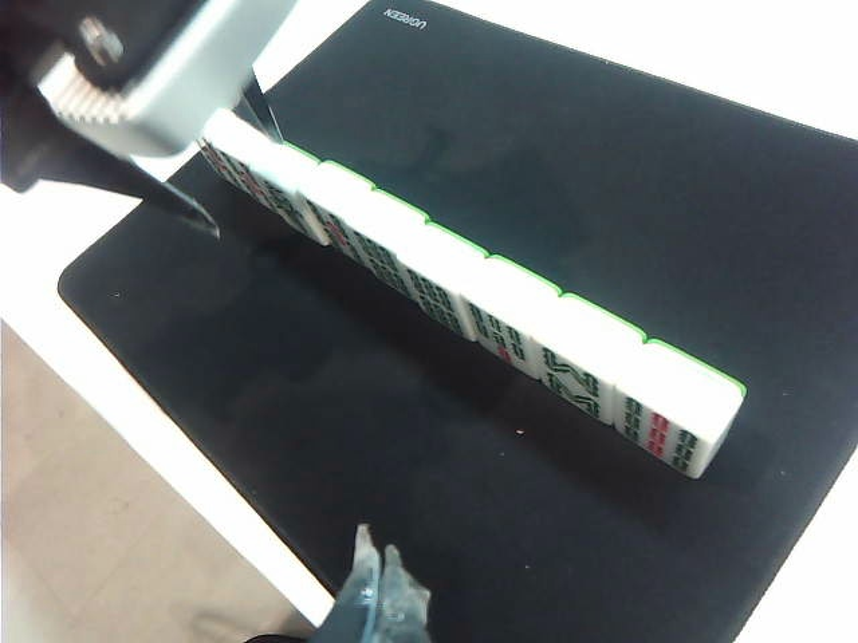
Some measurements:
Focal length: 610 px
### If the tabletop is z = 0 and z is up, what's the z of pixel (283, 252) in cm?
~0.0 centimeters

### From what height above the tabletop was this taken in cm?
~23.3 centimeters

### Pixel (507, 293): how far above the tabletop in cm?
~4.7 centimeters

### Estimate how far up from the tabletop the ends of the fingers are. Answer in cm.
~13.6 centimeters

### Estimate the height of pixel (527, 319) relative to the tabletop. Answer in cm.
~4.7 centimeters

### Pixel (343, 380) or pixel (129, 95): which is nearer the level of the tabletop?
Pixel (343, 380)

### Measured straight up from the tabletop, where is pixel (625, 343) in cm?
~4.7 centimeters

